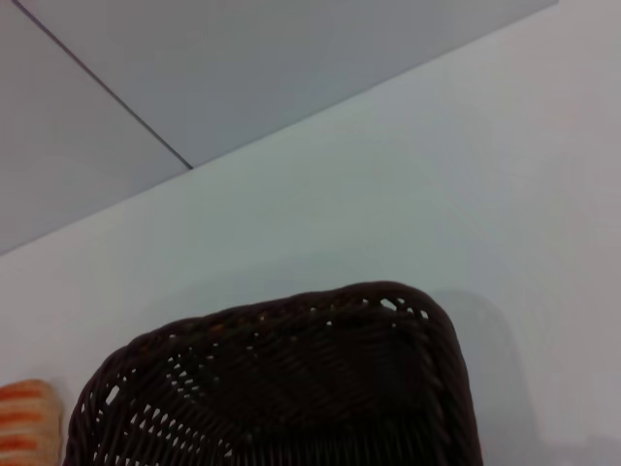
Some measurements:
distance camera to the spot at pixel x=206, y=123: 18.1 inches
distance camera to the spot at pixel x=376, y=345: 10.2 inches
distance camera to the spot at pixel x=392, y=355: 10.4 inches
distance camera to the spot at pixel x=50, y=316: 19.2 inches
distance camera to the spot at pixel x=313, y=112: 18.3 inches
distance camera to the spot at pixel x=294, y=50: 16.3 inches
Euclidean distance the spot at pixel x=376, y=345 to the spot at pixel x=294, y=50: 9.4 inches
